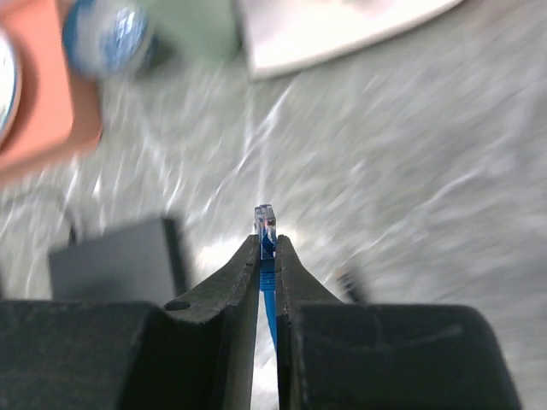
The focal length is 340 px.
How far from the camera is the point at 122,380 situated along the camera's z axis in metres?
0.030

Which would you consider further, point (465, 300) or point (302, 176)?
point (302, 176)

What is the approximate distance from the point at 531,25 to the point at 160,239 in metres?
0.396

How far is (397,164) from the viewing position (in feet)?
1.014

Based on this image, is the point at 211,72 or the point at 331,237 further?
the point at 211,72

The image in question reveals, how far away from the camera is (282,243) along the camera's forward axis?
0.433 feet

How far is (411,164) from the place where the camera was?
0.306m

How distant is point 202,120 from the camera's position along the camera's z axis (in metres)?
0.376

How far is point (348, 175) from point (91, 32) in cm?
34.8

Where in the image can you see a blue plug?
[265, 223]

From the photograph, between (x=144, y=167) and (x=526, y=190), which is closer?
(x=526, y=190)

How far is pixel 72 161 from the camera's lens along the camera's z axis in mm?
424

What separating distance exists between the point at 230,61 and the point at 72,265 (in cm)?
28.7

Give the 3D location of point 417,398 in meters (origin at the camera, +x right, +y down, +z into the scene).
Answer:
(0.012, 0.017, 0.029)

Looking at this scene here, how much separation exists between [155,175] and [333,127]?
20.7 centimetres

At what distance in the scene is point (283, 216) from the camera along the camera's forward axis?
334 mm

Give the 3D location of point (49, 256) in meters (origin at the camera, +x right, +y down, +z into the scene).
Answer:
(-0.264, 0.061, 0.382)

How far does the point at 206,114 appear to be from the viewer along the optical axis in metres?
0.375
